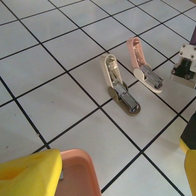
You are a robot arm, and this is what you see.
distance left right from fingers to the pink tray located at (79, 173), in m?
Looks like 0.06 m left.
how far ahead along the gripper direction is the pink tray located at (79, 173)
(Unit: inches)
That'd be 3 in.
